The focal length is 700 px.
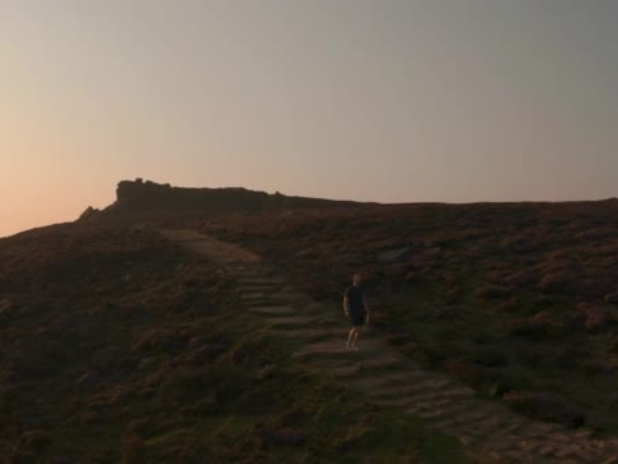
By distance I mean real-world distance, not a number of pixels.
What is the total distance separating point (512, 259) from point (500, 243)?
3394mm

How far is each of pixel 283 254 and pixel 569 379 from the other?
19.9 meters

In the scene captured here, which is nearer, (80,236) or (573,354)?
(573,354)

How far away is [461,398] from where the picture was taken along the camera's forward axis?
1557cm

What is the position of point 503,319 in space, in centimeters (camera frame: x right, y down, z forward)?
(604, 272, 2146)

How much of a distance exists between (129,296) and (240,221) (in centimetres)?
2147

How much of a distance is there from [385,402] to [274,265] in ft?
56.8

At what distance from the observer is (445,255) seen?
3090cm

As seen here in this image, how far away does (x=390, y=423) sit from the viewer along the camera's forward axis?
14.2 meters

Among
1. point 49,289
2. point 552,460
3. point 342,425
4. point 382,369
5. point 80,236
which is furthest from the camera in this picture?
point 80,236

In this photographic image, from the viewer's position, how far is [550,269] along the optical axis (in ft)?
86.0

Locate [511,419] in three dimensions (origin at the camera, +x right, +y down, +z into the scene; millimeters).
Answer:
(4192, 3887, 14287)

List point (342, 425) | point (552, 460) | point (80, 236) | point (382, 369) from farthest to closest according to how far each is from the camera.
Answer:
point (80, 236) → point (382, 369) → point (342, 425) → point (552, 460)

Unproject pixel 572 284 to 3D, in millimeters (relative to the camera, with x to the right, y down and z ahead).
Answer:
(9203, 1824, 23989)

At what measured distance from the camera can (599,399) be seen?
49.7 ft

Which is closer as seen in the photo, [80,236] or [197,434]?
[197,434]

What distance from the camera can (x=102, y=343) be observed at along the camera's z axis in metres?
22.9

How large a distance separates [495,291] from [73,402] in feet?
45.6

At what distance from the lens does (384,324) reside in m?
21.5

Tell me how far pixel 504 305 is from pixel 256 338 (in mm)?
8091

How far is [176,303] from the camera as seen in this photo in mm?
26270

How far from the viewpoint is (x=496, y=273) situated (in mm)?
26497

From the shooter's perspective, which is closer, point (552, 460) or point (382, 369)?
point (552, 460)
